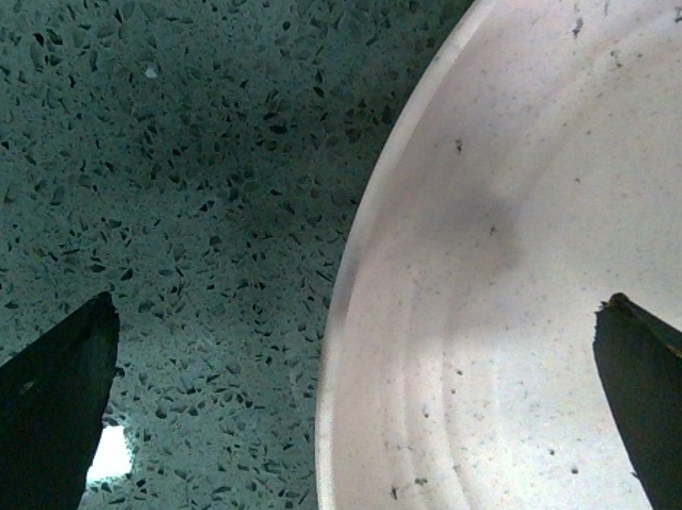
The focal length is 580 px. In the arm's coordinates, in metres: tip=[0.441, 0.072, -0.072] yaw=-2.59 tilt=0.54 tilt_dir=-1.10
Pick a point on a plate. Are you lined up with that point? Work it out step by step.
Plate: at (575, 155)
Spot straight below the gripper: (353, 315)
Gap right in the image ~ 0.047 m
Gap up in the image ~ 0.031 m
Image right, in the arm's axes = (cos(yaw), sin(yaw)) = (cos(-2.59), sin(-2.59)) = (-0.852, -0.524)
Image up, in the arm's axes = (-sin(yaw), cos(yaw)) = (0.524, -0.852)
Move = gap right * image right + gap up * image up = 0.047 * (-0.852, -0.524) + 0.031 * (0.524, -0.852) = (-0.024, -0.051) m
Goal = tip + move = (0.441, 0.072) + (-0.024, -0.051) = (0.417, 0.021) m
Length of the move = sqrt((-0.024)**2 + (-0.051)**2) = 0.056 m
Lined up (within 0.02 m)? 0.056 >= 0.02, so no
